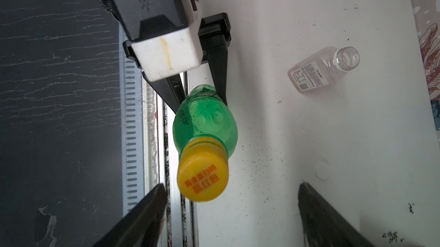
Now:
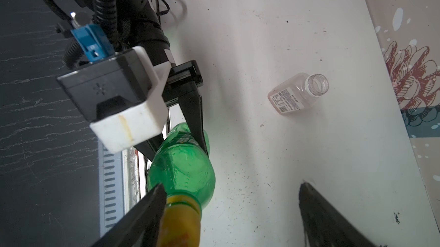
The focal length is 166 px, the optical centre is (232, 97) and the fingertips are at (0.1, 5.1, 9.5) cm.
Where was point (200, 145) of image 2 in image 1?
[224, 102]
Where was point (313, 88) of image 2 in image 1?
[342, 61]
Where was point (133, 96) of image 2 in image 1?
[177, 18]
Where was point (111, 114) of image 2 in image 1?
[153, 36]
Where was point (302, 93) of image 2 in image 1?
[328, 67]
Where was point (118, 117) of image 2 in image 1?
[160, 40]
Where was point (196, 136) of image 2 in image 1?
[220, 93]
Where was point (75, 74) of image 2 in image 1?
out of view
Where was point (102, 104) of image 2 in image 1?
[146, 22]
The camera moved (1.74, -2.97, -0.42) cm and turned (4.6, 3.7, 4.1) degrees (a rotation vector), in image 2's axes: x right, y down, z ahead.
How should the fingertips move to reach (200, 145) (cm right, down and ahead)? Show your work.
Same point in image 1: (224, 102)
Lens distortion: small, but non-square pixels can throw off triangulation
Depth by eye ≈ 17.7 cm
Right of the camera ≈ -3.4 cm
Down from the camera ≈ 4.8 cm
Offset = (right, down, depth) - fingertips = (-3.4, 4.8, 17.7) - (0.1, 5.1, 9.5) = (-3.5, -0.3, 8.2) cm
Would closing now pinch that exact spot? no
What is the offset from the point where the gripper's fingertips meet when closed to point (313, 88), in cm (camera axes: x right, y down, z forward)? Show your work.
Same point in image 1: (342, 61)
Lens distortion: small, but non-square pixels can throw off triangulation
Depth by eye ≈ 29.4 cm
Right of the camera ≈ 14.2 cm
Down from the camera ≈ -1.5 cm
Offset = (right, down, depth) - fingertips = (14.2, -1.5, 29.4) - (0.1, 5.1, 9.5) = (14.1, -6.6, 19.9) cm
Would closing now pinch that exact spot? no
